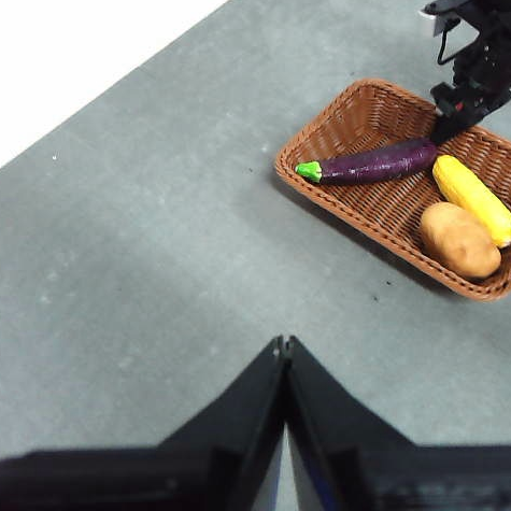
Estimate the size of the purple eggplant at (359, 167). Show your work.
Physical size ≈ 15.9 cm
Edge pixels: (308, 179), (436, 151)
Size in pixels = √((436 - 308)² + (179 - 151)²) = 131 px
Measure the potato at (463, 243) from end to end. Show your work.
Physical size ≈ 9.3 cm
Edge pixels: (422, 215), (497, 267)
Size in pixels = √((497 - 422)² + (267 - 215)²) = 91 px
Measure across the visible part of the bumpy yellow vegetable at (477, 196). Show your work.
Physical size ≈ 3.4 cm
Edge pixels: (465, 209), (486, 188)
Size in pixels = √((486 - 465)² + (209 - 188)²) = 30 px
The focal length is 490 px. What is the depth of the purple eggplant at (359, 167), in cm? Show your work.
Depth = focal length × physical size / size in pixels = 490 × 15.9 / 131 = 59.5 cm
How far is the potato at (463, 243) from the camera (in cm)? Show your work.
Depth = focal length × physical size / size in pixels = 490 × 9.3 / 91 = 50.1 cm
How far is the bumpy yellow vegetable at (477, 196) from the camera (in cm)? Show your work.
Depth = focal length × physical size / size in pixels = 490 × 3.4 / 30 = 55.5 cm
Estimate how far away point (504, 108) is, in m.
0.673
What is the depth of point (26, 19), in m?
0.624
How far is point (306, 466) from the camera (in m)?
0.093
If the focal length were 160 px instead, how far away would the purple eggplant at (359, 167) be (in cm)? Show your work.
Depth = focal length × physical size / size in pixels = 160 × 15.9 / 131 = 19.4 cm
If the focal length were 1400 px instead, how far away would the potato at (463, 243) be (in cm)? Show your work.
Depth = focal length × physical size / size in pixels = 1400 × 9.3 / 91 = 143.1 cm
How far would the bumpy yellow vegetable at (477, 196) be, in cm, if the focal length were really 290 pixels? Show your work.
Depth = focal length × physical size / size in pixels = 290 × 3.4 / 30 = 32.9 cm
